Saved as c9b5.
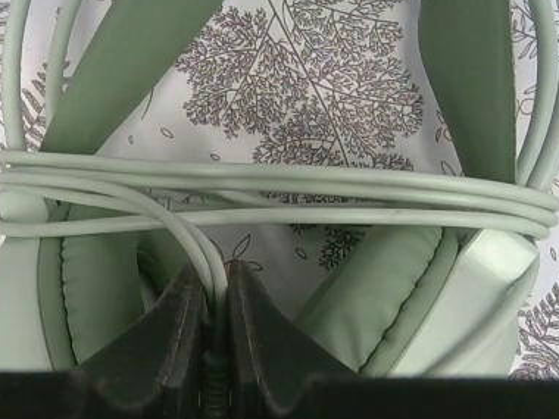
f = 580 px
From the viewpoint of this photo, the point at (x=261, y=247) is 23 centimetres away.
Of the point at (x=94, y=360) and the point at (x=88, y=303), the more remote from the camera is the point at (x=88, y=303).
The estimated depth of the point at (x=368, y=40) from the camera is 22 centimetres.
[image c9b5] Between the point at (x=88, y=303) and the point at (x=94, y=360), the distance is 6 centimetres.
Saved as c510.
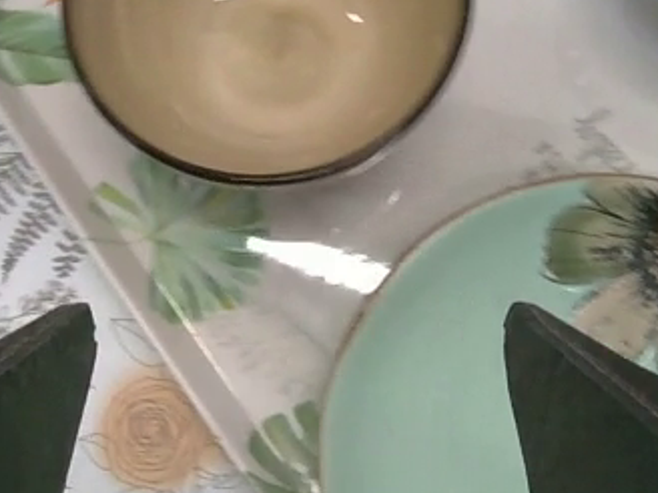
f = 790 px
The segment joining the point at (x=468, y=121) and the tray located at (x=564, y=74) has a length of 4 centimetres.
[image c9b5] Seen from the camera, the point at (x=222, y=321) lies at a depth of 12 centimetres.
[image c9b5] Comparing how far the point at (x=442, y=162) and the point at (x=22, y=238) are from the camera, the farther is the point at (x=442, y=162).
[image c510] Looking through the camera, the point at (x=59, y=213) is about 31 centimetres away.
